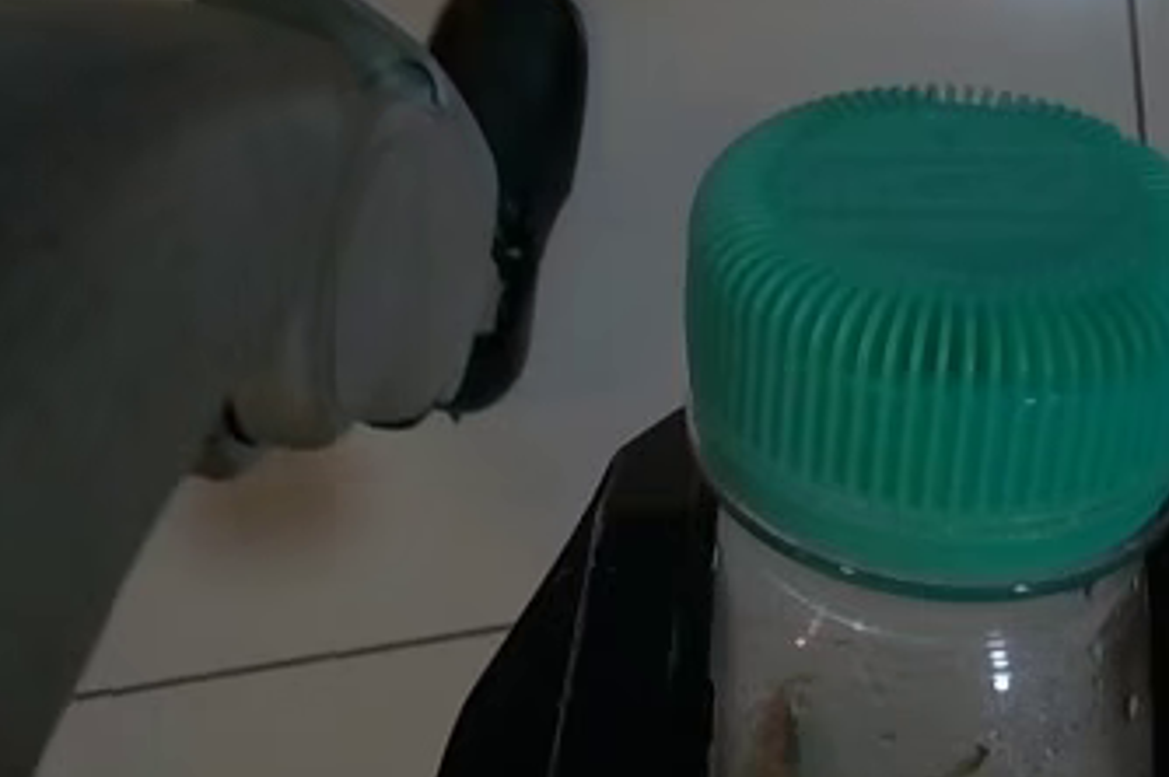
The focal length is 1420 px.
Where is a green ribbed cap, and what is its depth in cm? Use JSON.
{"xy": [960, 292], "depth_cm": 6.8}
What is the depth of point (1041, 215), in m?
0.073
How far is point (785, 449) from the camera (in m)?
0.071
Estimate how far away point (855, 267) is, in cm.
6.9
